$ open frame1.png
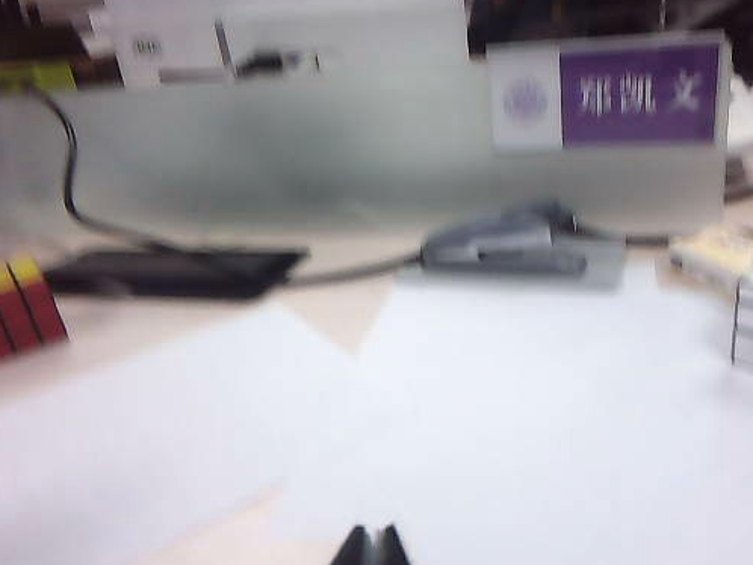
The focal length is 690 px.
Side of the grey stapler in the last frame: right.
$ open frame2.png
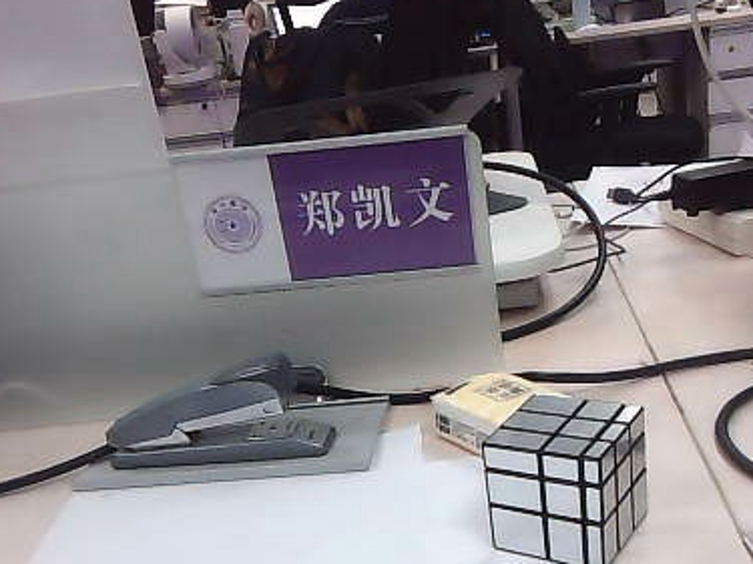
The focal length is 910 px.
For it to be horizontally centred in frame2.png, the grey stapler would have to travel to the right.
